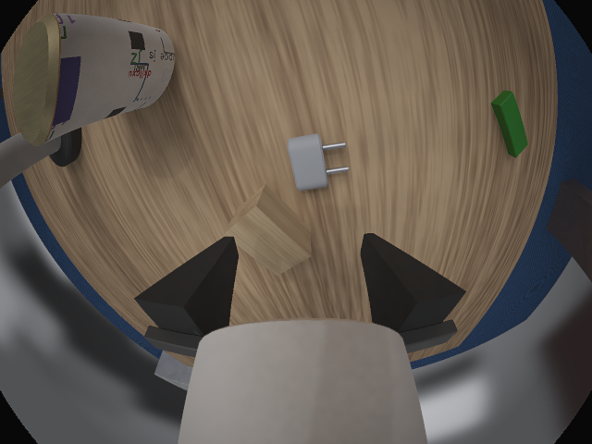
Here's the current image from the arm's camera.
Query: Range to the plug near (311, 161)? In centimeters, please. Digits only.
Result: 14.2
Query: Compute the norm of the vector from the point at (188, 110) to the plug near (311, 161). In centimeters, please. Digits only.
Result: 10.8
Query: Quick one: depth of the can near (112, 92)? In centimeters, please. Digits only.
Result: 7.2
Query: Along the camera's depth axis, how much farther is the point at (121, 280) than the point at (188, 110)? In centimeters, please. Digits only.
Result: 14.7
